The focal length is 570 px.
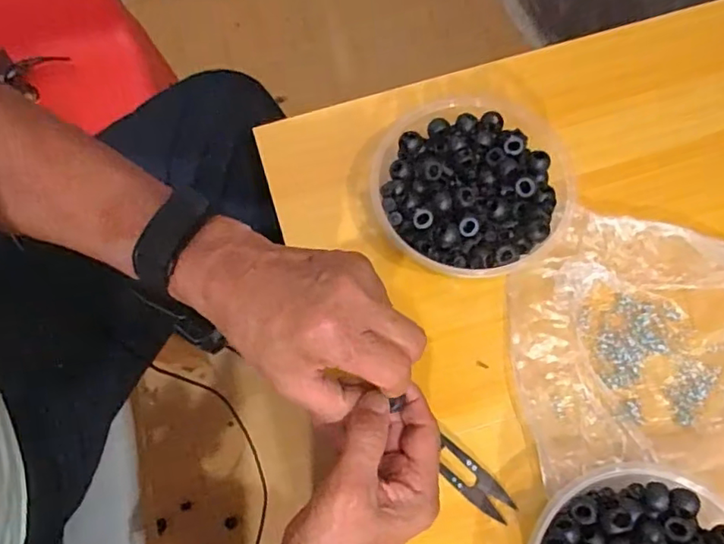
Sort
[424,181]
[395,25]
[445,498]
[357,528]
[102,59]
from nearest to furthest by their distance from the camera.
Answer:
[357,528], [445,498], [424,181], [102,59], [395,25]

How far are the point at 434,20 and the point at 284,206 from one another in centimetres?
87.1

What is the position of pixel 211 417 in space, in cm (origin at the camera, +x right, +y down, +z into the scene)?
(-23.7, 22.9, 89.5)

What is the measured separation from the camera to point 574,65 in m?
0.51

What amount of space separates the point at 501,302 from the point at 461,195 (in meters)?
0.09

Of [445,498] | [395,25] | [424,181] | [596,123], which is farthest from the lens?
[395,25]

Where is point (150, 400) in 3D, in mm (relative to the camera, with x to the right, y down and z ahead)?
(-341, 208, 921)

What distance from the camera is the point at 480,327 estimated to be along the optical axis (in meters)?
0.43

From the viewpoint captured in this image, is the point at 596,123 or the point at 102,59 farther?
the point at 102,59

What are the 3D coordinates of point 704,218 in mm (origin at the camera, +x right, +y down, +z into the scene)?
(274, -43, 456)

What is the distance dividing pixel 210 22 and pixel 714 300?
3.759 ft

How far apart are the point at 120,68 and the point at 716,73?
717 millimetres

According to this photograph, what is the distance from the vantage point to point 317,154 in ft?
1.62

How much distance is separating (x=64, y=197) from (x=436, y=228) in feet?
0.77

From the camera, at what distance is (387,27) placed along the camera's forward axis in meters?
1.22

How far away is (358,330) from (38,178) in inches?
8.09

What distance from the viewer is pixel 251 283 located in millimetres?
323

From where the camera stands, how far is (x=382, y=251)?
460 mm

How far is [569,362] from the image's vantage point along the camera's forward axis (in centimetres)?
41.3

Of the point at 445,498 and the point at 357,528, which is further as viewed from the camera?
the point at 445,498

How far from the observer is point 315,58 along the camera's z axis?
1.26 meters

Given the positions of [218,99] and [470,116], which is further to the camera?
[218,99]

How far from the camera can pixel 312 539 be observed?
301 millimetres
